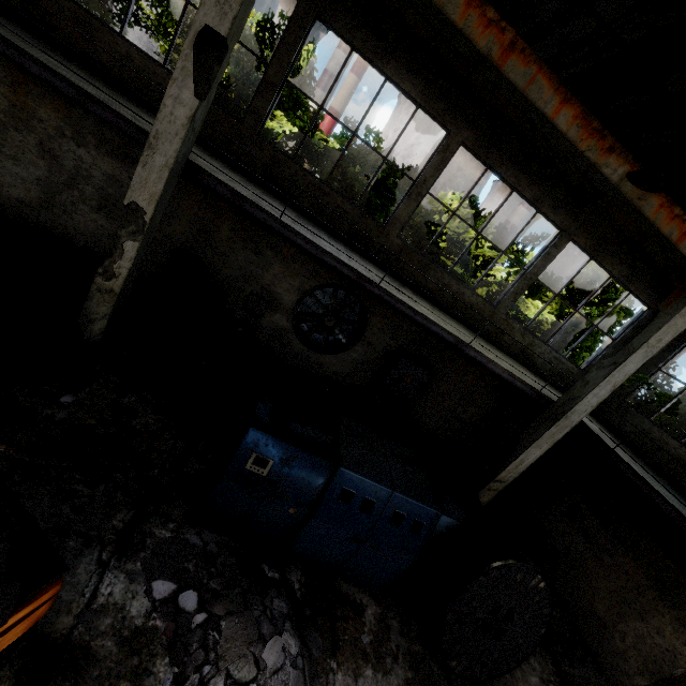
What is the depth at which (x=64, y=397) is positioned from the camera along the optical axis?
18.3ft

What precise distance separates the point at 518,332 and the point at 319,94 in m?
77.8

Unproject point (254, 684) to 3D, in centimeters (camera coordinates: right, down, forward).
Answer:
(-99, 383, 384)

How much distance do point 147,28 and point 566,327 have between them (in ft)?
84.0

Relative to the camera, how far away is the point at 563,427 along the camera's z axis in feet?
27.1

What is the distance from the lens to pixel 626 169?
587 cm

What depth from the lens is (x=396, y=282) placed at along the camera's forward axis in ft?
29.7

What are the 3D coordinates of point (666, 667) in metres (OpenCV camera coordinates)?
(6.75, 6.77, 7.16)

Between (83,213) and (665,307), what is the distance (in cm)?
1359

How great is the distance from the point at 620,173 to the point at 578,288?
570 inches

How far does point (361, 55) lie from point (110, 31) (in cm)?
517

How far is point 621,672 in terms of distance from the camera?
7.67m

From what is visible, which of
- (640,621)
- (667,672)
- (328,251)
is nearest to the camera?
(328,251)

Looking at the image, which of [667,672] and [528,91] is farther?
[667,672]

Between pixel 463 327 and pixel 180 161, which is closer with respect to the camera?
pixel 180 161

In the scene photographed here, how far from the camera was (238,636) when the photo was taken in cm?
404

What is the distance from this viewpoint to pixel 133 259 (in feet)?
19.9

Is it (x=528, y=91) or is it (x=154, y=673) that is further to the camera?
(x=528, y=91)

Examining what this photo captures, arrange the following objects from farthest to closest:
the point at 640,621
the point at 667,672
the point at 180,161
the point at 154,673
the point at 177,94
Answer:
the point at 640,621 → the point at 667,672 → the point at 180,161 → the point at 177,94 → the point at 154,673

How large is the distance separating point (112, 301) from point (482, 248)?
13.8 m

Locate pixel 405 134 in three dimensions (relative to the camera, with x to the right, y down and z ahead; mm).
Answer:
(13014, -43269, 71188)

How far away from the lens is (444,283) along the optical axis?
9688 mm

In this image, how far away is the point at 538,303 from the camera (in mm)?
15016
